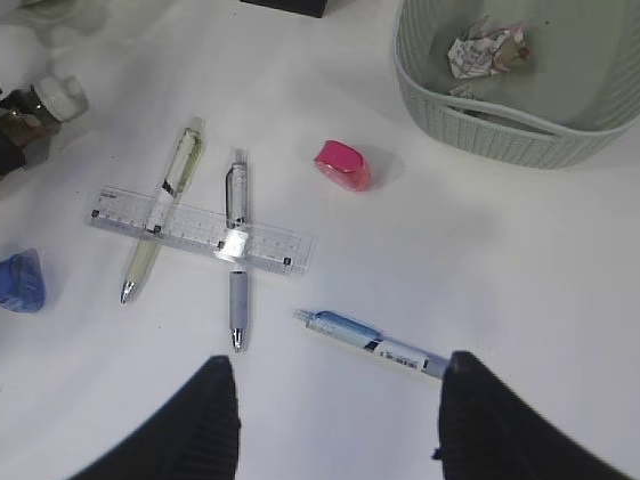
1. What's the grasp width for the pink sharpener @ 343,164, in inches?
approx. 1.6 in
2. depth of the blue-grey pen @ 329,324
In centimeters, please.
approx. 37.8 cm
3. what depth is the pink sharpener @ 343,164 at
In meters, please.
approx. 0.375 m
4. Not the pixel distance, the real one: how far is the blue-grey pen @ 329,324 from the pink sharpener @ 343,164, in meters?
approx. 0.108 m
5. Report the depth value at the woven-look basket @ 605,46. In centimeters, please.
approx. 40.4 cm
